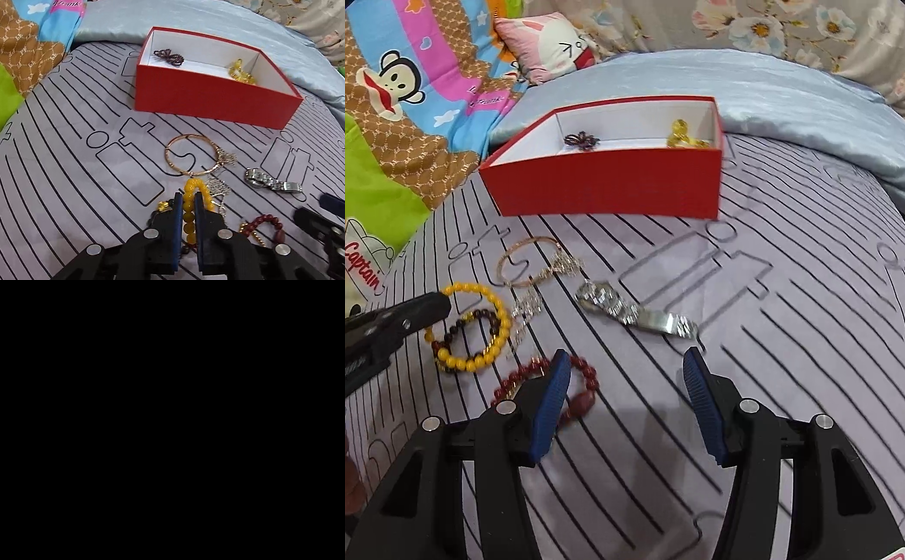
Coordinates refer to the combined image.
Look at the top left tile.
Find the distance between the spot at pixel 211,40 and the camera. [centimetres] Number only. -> 32.5
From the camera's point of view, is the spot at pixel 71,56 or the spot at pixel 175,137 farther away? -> spot at pixel 71,56
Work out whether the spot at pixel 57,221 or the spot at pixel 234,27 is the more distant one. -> spot at pixel 234,27
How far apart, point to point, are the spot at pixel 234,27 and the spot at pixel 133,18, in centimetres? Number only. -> 35.2
